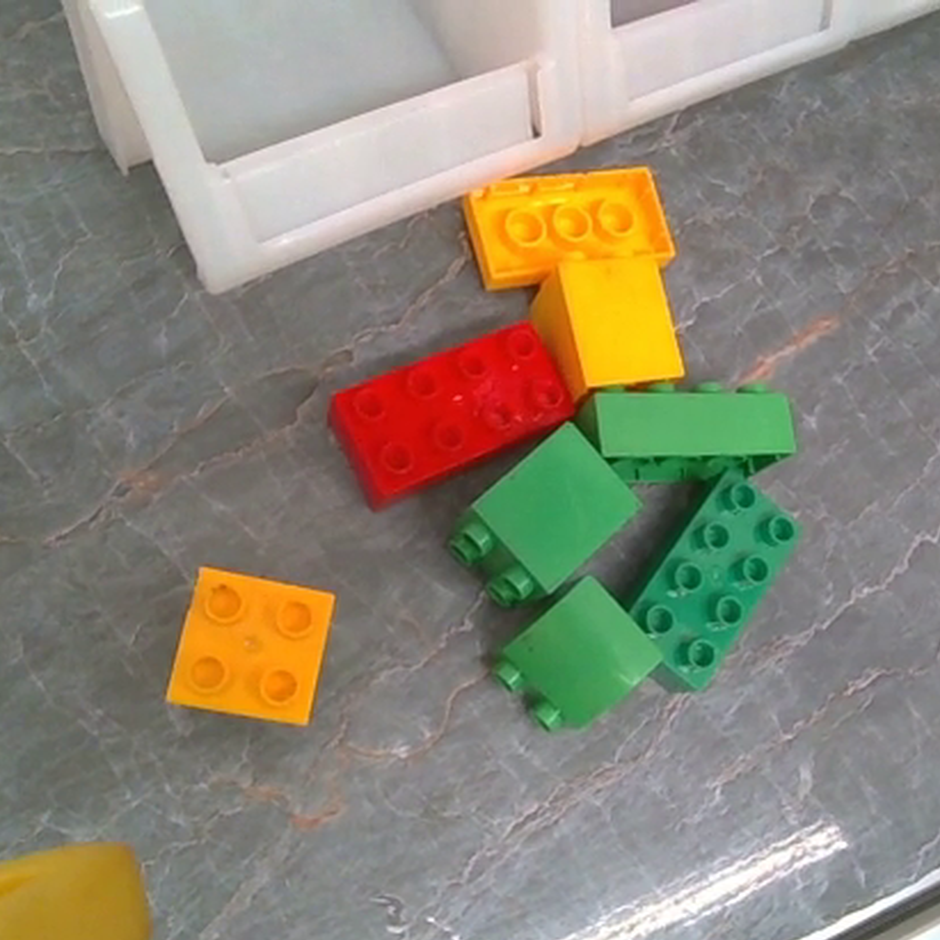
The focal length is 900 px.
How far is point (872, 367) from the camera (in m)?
0.328
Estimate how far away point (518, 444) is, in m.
0.267
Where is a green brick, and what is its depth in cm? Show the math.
Position in the image: (561, 504)
Edge pixels: (483, 574), (608, 462)
Size in pixels = √((608 − 483)² + (574 − 462)²) = 168 px
Physical size ≈ 4.7 cm
Depth = focal length × physical size ÷ size in pixels = 900 × 4.7 ÷ 168 = 25.2 cm
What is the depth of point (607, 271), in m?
0.263
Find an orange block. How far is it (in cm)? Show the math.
Position in the image: (250, 650)
Edge pixels: (184, 633), (320, 662)
Size in pixels = √((320 − 184)² + (662 − 633)²) = 139 px
Physical size ≈ 3.1 cm
Depth = focal length × physical size ÷ size in pixels = 900 × 3.1 ÷ 139 = 20.1 cm
